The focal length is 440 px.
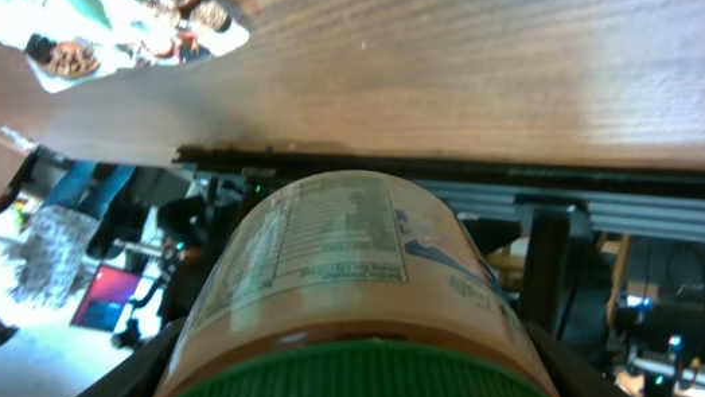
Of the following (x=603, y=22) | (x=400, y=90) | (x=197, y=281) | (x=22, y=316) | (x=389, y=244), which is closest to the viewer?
(x=389, y=244)

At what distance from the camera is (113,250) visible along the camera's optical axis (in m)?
3.517

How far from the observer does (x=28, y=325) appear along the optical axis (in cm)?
350.7

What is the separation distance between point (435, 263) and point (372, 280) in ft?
0.042

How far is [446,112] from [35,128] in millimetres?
642

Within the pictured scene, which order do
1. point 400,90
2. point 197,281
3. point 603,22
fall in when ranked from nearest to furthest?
point 603,22
point 400,90
point 197,281

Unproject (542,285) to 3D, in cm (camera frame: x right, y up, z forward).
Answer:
(12.2, -5.6, 27.4)

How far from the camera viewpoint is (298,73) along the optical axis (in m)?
0.269

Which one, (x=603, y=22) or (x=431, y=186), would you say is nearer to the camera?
(x=603, y=22)

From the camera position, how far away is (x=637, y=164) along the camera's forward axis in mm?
242

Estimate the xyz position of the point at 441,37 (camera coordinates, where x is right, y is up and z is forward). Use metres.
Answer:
(0.042, 0.075, 0.198)

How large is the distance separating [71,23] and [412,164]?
227 mm

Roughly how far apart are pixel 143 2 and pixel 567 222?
0.881 feet

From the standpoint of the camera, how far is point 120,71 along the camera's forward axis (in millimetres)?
349

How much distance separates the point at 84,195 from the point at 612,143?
155.61 inches

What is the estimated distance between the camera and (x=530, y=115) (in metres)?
0.231

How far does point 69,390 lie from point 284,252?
14.513 ft

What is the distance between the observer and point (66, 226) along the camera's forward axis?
11.428ft

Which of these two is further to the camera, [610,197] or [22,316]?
[22,316]

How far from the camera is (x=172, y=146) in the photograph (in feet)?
1.633

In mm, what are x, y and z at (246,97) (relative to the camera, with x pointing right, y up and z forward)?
(-78, 75, 324)

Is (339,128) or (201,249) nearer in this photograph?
(339,128)

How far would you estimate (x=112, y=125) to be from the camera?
1.642ft
